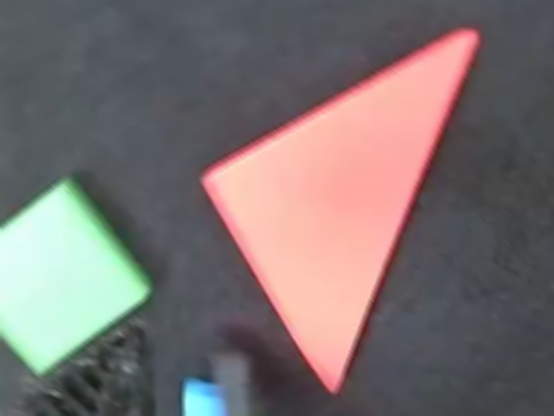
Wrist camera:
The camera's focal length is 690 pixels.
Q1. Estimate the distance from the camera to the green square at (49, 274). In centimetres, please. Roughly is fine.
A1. Approximately 16 cm.

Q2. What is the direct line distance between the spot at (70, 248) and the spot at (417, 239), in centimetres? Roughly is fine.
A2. Roughly 9 cm.

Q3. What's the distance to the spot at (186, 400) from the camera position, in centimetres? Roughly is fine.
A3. Roughly 18 cm from the viewpoint.

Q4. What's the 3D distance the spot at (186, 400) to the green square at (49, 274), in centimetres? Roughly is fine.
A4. Straight line: 5 cm.

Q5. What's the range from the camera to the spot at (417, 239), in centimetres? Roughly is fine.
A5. Looks like 18 cm.

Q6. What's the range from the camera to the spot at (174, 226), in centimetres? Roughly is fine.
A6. Somewhere near 17 cm.

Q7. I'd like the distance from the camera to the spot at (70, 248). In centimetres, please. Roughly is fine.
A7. Estimated at 16 cm.

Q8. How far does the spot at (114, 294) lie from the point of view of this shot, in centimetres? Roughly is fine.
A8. Roughly 17 cm.

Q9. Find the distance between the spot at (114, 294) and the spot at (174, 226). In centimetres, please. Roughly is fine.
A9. Approximately 2 cm.

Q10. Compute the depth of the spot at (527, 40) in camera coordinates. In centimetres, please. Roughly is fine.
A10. That's 17 cm.

